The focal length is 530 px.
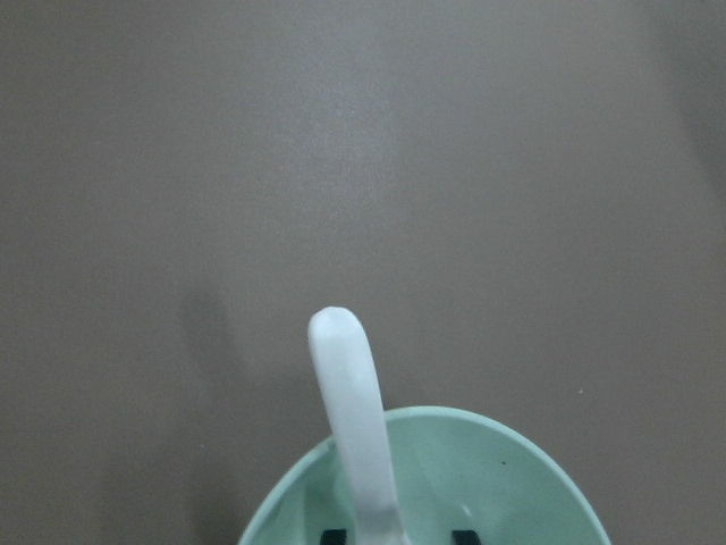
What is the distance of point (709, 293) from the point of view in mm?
328

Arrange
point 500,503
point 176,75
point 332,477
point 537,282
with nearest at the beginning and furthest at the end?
1. point 332,477
2. point 500,503
3. point 176,75
4. point 537,282

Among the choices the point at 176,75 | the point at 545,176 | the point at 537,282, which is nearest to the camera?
the point at 176,75

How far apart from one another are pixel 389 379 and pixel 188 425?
0.09 metres

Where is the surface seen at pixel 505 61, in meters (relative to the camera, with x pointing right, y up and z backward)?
(0.091, 0.137, -0.339)

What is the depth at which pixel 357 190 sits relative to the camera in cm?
26.3

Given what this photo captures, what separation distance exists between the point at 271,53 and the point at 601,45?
0.827 feet

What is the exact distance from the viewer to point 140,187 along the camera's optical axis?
8.84 inches

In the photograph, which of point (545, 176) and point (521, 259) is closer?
point (521, 259)

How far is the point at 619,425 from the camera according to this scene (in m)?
0.27

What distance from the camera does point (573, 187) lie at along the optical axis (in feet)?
1.05

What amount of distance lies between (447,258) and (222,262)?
11.1 centimetres

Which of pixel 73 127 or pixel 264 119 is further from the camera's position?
pixel 264 119

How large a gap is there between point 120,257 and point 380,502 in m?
0.14

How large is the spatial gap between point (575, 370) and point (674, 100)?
25.0cm

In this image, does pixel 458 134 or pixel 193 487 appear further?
pixel 458 134

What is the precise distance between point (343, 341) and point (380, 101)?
0.17 metres

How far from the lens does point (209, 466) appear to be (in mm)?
196

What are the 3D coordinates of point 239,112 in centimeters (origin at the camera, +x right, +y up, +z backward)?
(-6.0, 7.9, -25.5)

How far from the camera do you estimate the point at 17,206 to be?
0.671 ft

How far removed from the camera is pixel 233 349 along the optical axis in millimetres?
214

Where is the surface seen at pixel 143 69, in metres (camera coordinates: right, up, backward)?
(-0.102, 0.096, -0.245)

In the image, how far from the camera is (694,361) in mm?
303
